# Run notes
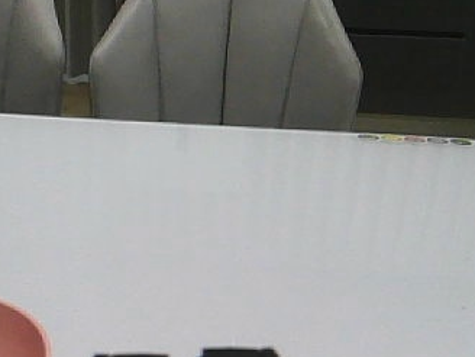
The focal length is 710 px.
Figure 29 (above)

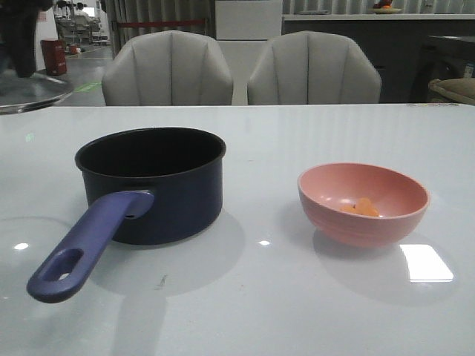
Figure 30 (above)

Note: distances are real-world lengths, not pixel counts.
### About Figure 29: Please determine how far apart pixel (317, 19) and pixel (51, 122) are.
Straight line: 57.0 cm.

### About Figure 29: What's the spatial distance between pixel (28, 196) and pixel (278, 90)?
Estimated: 72.1 cm.

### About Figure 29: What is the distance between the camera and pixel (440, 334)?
Roughly 49.9 cm.

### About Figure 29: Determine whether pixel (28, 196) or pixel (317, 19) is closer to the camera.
The closer one is pixel (28, 196).

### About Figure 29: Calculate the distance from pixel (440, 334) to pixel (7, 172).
Somewhere around 44.6 cm.

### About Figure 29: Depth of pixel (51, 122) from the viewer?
That's 88.5 cm.

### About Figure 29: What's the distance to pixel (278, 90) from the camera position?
It's about 130.6 cm away.

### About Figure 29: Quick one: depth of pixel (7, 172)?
About 71.6 cm from the camera.

